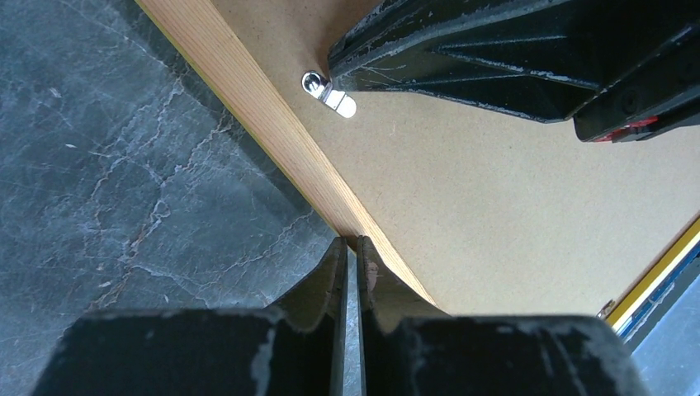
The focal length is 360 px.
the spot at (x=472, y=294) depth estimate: 21.4 centimetres
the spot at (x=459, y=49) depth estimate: 9.8 centimetres
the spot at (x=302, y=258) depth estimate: 16.3 centimetres
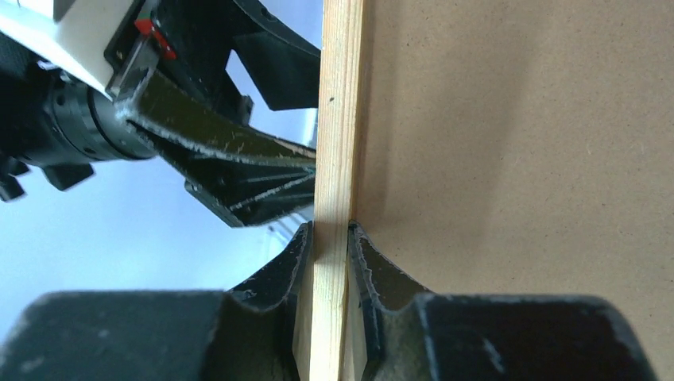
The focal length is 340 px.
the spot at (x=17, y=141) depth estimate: 18.5 centimetres
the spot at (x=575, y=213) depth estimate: 16.3 centimetres
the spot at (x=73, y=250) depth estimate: 49.6 centimetres
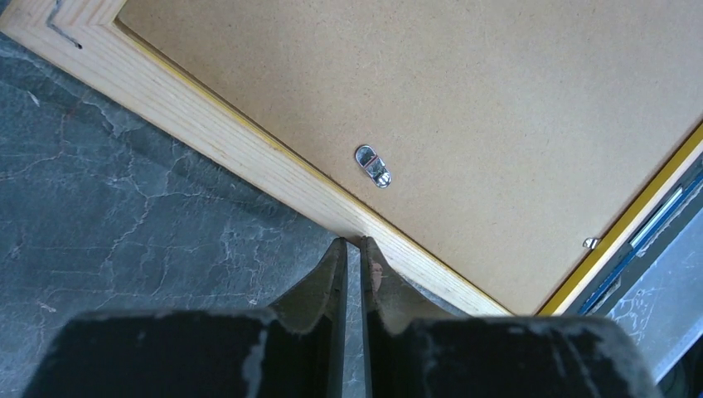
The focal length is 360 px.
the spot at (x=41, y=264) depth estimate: 11.6 centimetres
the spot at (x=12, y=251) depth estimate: 11.1 centimetres
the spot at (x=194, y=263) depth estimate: 14.0 centimetres
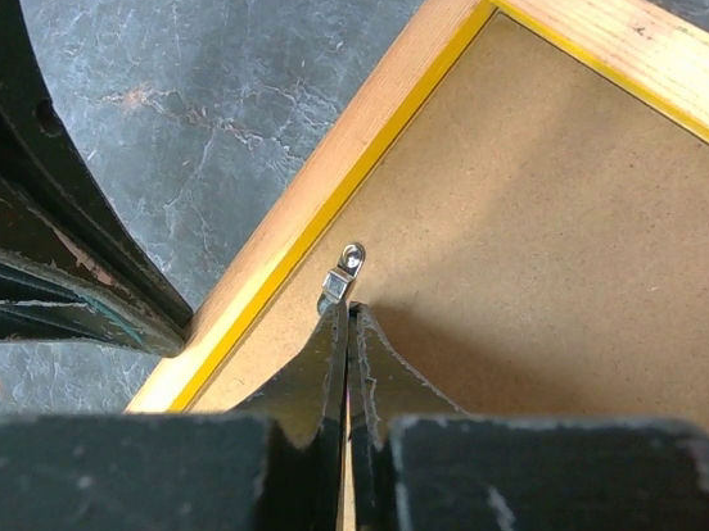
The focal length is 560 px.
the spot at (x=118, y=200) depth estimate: 24.7 centimetres
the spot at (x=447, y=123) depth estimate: 14.8 centimetres
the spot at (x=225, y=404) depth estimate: 18.1 centimetres
